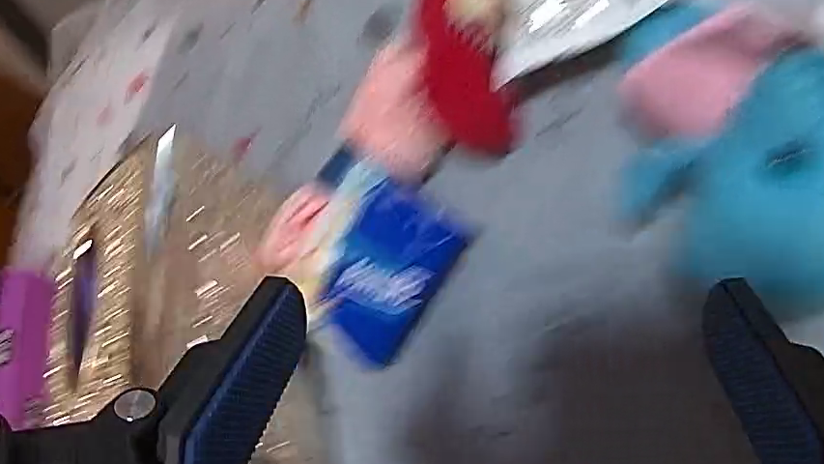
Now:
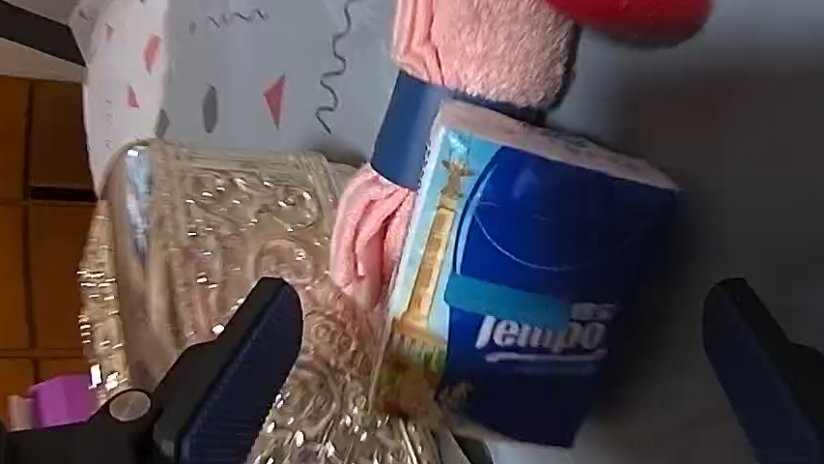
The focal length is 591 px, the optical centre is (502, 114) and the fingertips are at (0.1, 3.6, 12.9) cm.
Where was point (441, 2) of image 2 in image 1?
[379, 108]
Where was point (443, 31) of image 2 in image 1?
[375, 122]
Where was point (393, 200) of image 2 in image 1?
[317, 204]
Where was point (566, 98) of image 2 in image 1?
[431, 179]
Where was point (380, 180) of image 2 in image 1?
[317, 191]
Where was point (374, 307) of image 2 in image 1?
[289, 263]
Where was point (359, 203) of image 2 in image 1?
[296, 204]
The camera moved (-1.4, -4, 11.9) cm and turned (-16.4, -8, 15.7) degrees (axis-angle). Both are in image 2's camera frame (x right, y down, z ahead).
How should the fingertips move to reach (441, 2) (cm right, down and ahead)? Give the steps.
In image 1: (379, 108)
Lens distortion: too large to triangulate
Depth ≈ 14.1 cm
Right of the camera = (x − centre x) × depth / focal length = (441 − 502) × 14.1 / 591 = -1.5 cm
Down from the camera = (y − centre y) × depth / focal length = (2 − 114) × 14.1 / 591 = -2.7 cm
Offset = (right, down, depth) − fingertips = (-1.5, -2.7, 14.1) − (0.1, 3.6, 12.9) = (-1.6, -6.3, 1.2) cm
Between the fingers? no
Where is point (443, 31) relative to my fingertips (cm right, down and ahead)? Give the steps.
In image 1: (375, 122)
Lens distortion: small
Without the rotation = (375, 122) rotated by (16.4, 8, -15.7) degrees = (440, -24)
Shift in y = -24 − 31 = -55 px
Pixels from centre = -24 − 114 = -138 px
Depth = (focal length × move down − pixels from centre × move ahead) / shift = (591 × (-4) − (-138) × 11.9) / (-55) = (-2364 − (-1642.2)) / (-55) = -721.8 / (-55) = 13.1 cm
Right of the camera = (x − centre x) × depth / focal length = (443 − 502) × 13.1 / 591 = -1.3 cm
Down from the camera = (y − centre y) × depth / focal length = (31 − 114) × 13.1 / 591 = -1.8 cm
Offset = (right, down, depth) − fingertips = (-1.3, -1.8, 13.1) − (0.1, 3.6, 12.9) = (-1.4, -5.4, 0.2) cm
Between the fingers? no
